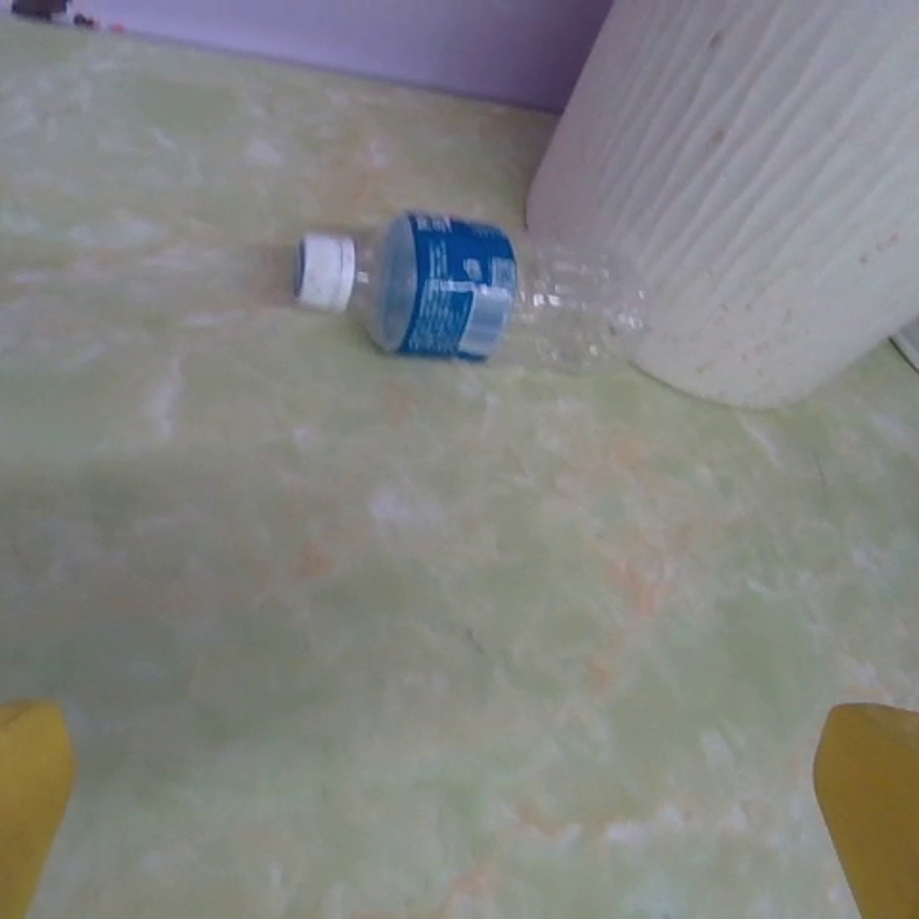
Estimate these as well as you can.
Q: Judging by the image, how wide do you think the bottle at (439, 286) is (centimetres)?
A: 5.8 centimetres
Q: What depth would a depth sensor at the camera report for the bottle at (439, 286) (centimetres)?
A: 31.1 centimetres
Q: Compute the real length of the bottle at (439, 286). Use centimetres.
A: 16.1 centimetres
